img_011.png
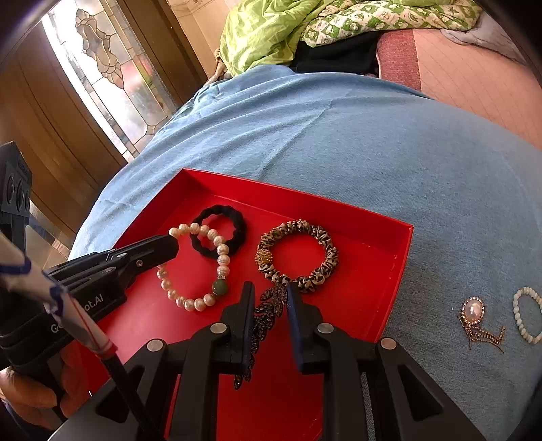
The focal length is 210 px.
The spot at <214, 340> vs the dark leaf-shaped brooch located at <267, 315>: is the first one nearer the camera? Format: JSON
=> {"estimate": true}
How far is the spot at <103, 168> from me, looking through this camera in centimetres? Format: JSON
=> {"estimate_cm": 63.7}
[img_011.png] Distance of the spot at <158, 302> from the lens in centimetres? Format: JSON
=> {"estimate_cm": 16.2}
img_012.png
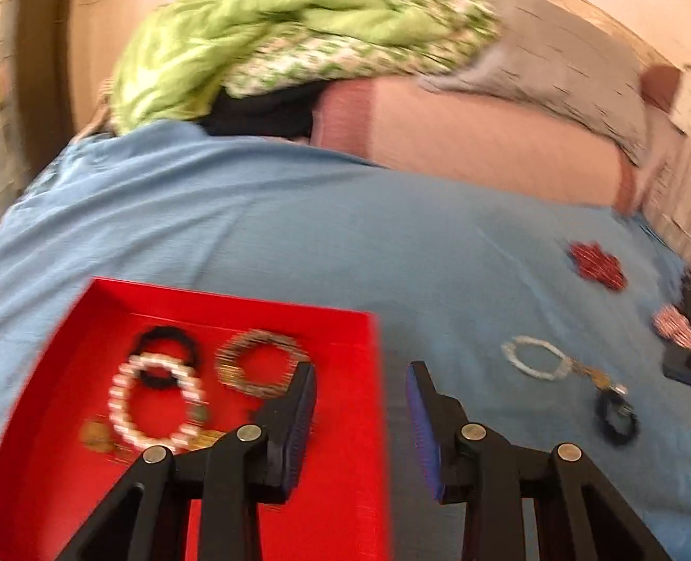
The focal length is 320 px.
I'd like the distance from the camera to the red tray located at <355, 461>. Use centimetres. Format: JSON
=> {"estimate_cm": 17.1}
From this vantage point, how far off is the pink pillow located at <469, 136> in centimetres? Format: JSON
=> {"estimate_cm": 55.0}
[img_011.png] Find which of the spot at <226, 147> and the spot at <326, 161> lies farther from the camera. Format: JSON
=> {"estimate": "spot at <226, 147>"}
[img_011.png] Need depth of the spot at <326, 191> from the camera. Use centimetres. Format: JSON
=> {"estimate_cm": 18.6}
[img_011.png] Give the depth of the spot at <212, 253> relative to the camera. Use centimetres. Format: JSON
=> {"estimate_cm": 17.1}
